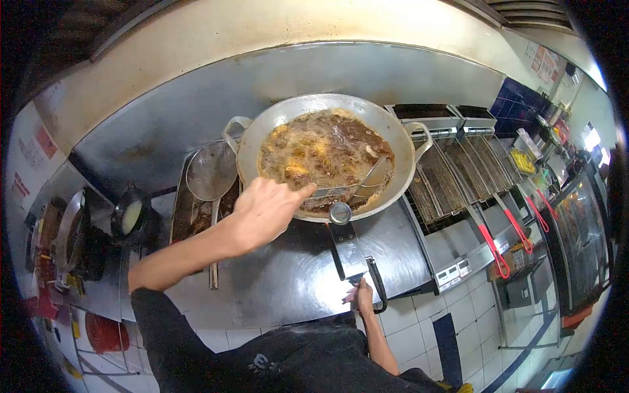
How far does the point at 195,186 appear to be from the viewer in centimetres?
78.9

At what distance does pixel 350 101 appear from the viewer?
0.77m

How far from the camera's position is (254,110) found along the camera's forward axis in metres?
0.76

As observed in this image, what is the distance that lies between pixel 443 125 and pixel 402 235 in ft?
1.74

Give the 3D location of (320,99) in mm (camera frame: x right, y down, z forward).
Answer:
(20, -401, 781)

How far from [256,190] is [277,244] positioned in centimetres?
55.7

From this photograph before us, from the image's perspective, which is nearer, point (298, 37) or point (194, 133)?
point (298, 37)

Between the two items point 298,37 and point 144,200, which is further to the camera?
point 144,200

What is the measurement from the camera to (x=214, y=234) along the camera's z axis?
0.23 metres

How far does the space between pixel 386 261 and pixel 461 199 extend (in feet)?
1.56

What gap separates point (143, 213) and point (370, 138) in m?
1.02

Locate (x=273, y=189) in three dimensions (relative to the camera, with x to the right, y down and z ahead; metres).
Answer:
(-0.058, -0.008, 0.278)

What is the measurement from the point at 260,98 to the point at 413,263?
0.89 metres

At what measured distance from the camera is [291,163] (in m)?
0.65

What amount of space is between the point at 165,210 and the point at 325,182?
2.986 ft

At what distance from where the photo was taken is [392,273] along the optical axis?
67.3cm

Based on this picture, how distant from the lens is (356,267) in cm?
63.9

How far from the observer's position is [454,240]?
76.1cm

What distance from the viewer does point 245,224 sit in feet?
0.80

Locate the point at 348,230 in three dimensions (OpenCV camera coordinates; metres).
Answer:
(0.112, 0.119, 0.682)
